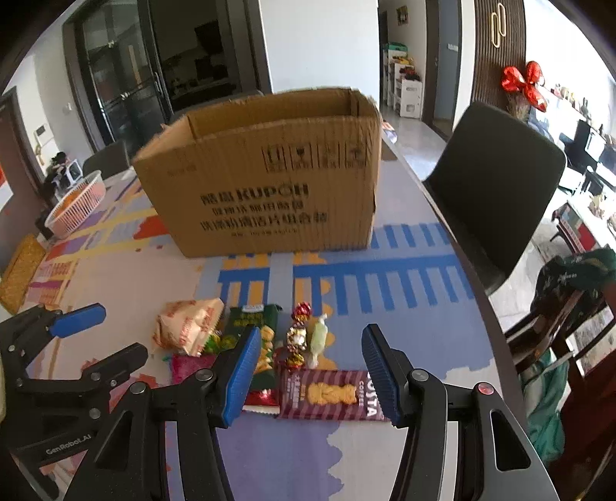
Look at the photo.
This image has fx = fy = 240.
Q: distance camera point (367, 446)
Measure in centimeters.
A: 14.1 cm.
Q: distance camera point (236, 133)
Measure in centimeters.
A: 15.3 cm.
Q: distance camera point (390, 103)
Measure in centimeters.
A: 301.8 cm.
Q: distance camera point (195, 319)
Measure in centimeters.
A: 18.8 cm.
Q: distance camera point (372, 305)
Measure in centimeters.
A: 22.0 cm.
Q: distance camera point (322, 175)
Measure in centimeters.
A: 18.5 cm.
